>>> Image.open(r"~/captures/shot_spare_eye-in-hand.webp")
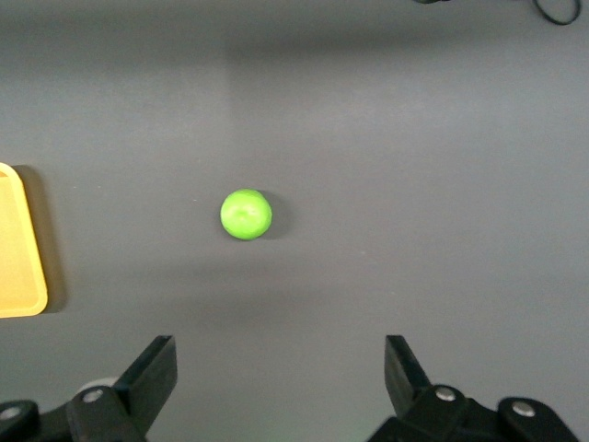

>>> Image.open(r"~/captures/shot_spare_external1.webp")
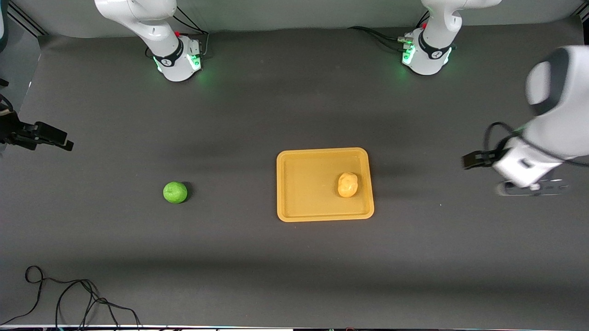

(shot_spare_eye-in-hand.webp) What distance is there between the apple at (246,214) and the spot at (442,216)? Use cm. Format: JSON {"value_cm": 31.4}
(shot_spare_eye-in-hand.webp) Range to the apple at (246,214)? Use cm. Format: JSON {"value_cm": 52.3}
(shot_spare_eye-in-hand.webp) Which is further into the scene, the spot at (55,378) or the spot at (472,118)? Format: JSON {"value": "spot at (55,378)"}
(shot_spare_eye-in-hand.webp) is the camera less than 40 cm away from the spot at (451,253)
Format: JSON {"value": false}
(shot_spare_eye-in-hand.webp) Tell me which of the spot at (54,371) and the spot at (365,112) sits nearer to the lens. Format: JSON {"value": "spot at (365,112)"}
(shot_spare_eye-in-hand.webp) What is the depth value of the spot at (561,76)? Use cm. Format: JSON {"value_cm": 52.9}
